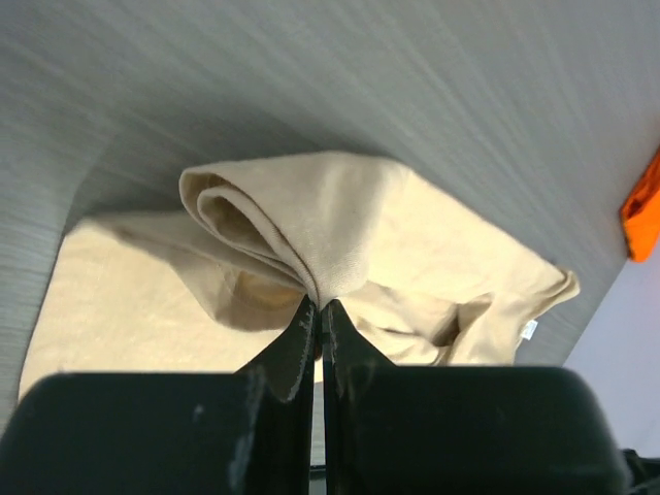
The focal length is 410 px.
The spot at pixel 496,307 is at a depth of 50.4 cm.
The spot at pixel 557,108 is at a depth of 44.4 cm.
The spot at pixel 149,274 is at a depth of 24.7 cm.
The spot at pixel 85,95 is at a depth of 19.4 cm.
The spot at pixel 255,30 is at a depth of 22.9 cm.
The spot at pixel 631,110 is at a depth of 55.9 cm.
